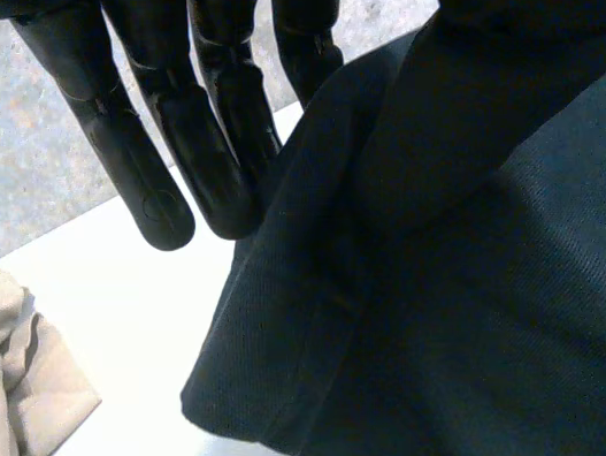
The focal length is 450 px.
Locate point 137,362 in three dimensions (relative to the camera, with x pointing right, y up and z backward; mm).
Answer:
(-104, -84, -276)

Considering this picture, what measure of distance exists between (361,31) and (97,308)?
58.1 centimetres

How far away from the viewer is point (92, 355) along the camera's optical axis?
0.984 ft

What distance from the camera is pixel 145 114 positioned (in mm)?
627

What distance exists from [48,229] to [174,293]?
39.7cm

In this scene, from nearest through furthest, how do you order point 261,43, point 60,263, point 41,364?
point 41,364
point 60,263
point 261,43

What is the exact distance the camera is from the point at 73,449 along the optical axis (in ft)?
0.75

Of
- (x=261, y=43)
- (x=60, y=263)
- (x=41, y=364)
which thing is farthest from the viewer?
(x=261, y=43)

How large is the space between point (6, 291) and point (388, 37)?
25.63 inches

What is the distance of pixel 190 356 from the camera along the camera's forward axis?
263 millimetres

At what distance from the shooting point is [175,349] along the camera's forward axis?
0.896ft

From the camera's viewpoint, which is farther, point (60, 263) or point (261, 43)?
point (261, 43)

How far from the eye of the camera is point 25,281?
1.585 feet

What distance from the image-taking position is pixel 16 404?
257 millimetres

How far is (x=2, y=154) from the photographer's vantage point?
1.884ft

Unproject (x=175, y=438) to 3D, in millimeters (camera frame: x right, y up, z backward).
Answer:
(-62, -101, -212)

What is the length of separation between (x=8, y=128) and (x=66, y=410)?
0.46 metres

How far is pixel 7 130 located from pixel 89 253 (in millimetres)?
232

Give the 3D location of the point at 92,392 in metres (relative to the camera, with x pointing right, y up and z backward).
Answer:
(-0.126, -0.098, -0.262)

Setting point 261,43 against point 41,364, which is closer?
point 41,364

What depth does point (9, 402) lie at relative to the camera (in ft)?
0.89

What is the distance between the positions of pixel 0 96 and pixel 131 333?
0.43m
